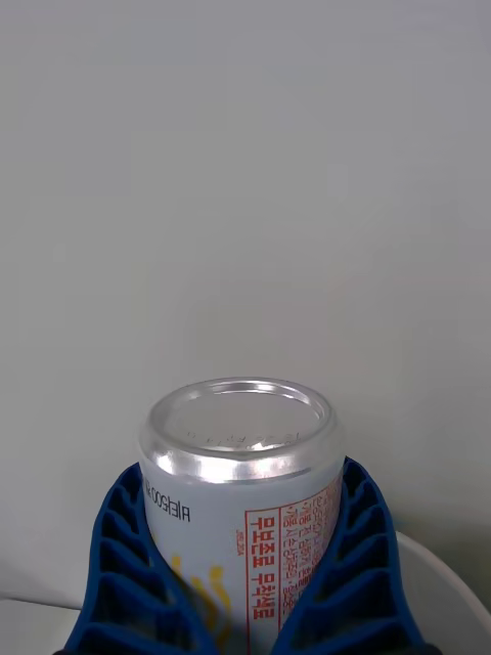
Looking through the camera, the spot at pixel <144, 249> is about 264 mm away.
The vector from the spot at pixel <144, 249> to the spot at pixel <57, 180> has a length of 71 mm.
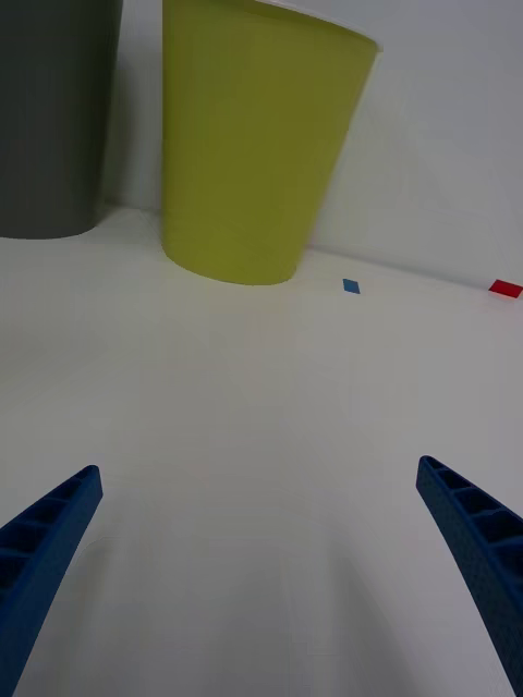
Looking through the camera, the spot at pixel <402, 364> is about 374 mm away.
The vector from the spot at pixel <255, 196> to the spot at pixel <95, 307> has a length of 175 mm.
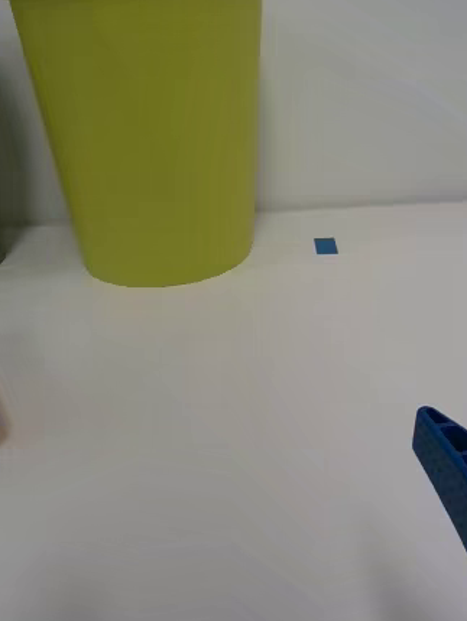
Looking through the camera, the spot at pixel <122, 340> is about 395 mm away.
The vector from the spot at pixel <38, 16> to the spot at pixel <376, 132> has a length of 355 mm.
